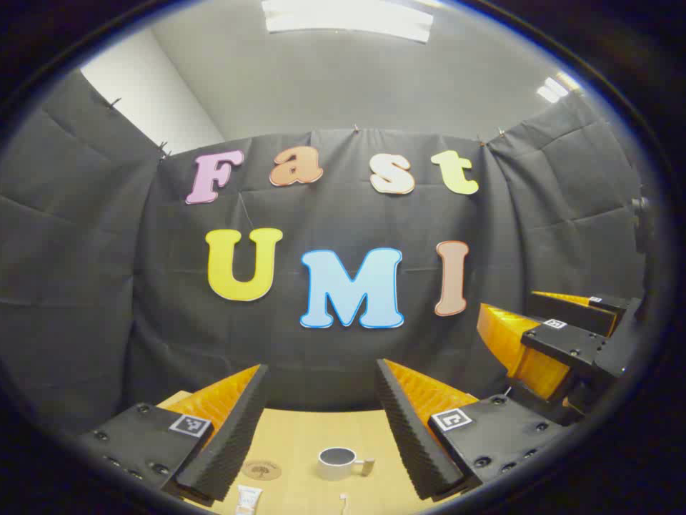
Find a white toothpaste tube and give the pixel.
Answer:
(249, 498)

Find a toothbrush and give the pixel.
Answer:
(345, 502)

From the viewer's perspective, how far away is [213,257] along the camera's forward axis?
987 mm

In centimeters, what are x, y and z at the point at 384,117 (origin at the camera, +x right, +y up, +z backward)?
(65.1, 224.1, -262.2)

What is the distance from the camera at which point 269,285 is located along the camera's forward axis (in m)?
0.955

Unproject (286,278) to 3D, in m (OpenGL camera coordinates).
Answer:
(-0.247, -0.105, -0.966)

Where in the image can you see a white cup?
(337, 463)

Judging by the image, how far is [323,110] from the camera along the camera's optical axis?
8.846ft

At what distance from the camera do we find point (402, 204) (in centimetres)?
111.9

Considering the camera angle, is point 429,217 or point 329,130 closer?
point 429,217

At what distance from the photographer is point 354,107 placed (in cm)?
257.3

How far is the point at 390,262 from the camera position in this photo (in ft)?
3.229

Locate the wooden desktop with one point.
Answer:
(302, 436)

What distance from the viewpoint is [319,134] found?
1.410 m

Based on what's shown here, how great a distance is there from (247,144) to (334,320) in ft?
4.879

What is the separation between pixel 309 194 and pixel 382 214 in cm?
40.1

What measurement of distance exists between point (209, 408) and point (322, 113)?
3.675 metres

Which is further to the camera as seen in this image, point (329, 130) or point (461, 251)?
point (329, 130)

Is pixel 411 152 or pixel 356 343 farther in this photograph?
pixel 411 152

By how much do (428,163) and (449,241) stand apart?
631 millimetres

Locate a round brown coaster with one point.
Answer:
(261,469)

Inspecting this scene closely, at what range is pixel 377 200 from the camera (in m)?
1.130
